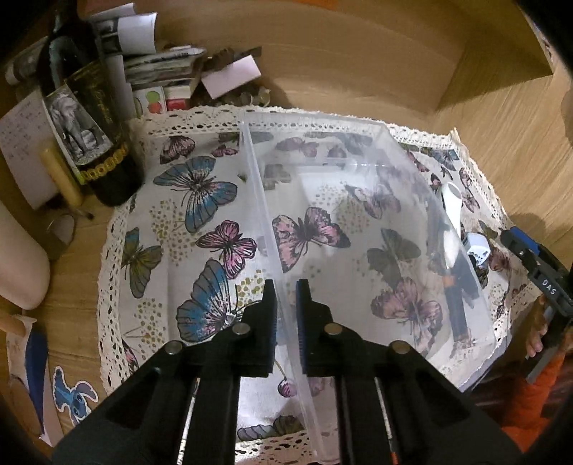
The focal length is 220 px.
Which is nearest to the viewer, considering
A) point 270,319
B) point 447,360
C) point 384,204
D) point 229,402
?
point 229,402

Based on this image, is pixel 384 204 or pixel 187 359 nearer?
pixel 187 359

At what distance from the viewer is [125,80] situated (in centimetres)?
13.7

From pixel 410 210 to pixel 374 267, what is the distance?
0.229ft

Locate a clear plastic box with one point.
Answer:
(260,199)

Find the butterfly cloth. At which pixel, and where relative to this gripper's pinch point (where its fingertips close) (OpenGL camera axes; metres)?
[200, 221], offset (-0.080, 0.043, -0.064)

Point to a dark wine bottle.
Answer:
(90, 118)

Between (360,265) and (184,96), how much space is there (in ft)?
0.865

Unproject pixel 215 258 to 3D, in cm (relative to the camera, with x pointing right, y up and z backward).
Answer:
(-6.0, -2.3, -17.8)

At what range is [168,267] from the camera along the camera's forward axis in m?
0.167

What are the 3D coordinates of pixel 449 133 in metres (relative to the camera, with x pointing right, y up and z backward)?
(0.361, 0.216, -0.351)

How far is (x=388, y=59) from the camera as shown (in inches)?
11.02

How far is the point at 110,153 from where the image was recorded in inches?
5.98

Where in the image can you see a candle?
(58, 179)

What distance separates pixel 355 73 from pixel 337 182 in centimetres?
23.9

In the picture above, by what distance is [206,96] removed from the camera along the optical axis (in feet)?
0.763

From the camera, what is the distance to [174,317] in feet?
0.476

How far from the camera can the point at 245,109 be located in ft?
0.776

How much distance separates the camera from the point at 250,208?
211 mm

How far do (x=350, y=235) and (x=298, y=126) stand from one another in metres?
0.121

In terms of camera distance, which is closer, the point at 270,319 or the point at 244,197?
the point at 270,319
